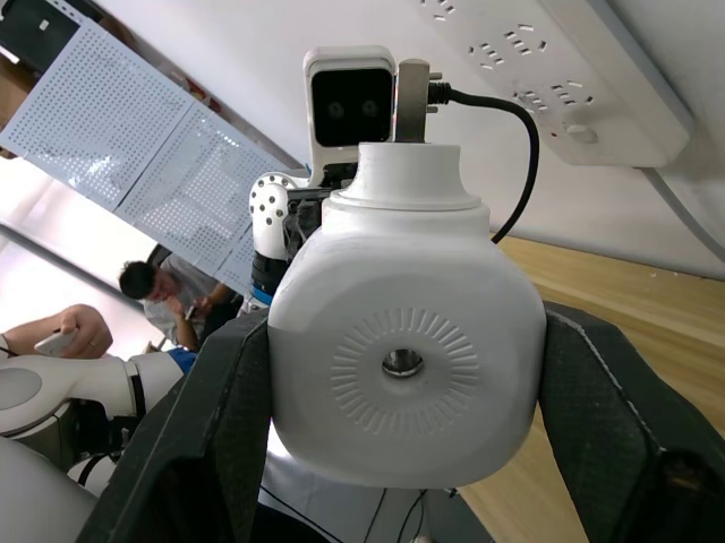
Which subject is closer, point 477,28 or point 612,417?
point 612,417

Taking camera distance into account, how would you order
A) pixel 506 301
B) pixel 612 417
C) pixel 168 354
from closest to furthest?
pixel 612 417 < pixel 506 301 < pixel 168 354

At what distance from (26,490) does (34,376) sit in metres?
0.088

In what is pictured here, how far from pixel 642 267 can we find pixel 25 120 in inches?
58.58

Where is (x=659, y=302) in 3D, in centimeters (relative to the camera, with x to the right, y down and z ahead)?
(26.1, 2.4, 38.9)

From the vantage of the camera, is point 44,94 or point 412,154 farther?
point 44,94

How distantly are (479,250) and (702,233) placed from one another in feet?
1.147

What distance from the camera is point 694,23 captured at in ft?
0.629

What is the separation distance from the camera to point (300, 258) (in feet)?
0.301

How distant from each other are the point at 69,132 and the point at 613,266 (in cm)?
140.7

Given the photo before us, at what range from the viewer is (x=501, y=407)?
0.294ft

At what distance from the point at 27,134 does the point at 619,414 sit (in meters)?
1.562

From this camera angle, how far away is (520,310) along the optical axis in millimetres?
86

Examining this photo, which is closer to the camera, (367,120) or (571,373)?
(571,373)

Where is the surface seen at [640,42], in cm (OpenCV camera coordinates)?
(13.5, -11.4, 21.3)

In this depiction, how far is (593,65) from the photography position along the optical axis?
0.211 m

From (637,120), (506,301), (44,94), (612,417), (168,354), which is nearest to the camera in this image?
(612,417)

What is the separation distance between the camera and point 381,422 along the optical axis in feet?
0.304

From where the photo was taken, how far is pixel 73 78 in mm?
1181

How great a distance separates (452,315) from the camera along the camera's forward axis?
85mm

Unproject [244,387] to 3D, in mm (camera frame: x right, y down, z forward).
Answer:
(-20, 19, 74)

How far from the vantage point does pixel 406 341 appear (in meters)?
0.087

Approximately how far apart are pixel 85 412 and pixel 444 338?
0.328 meters
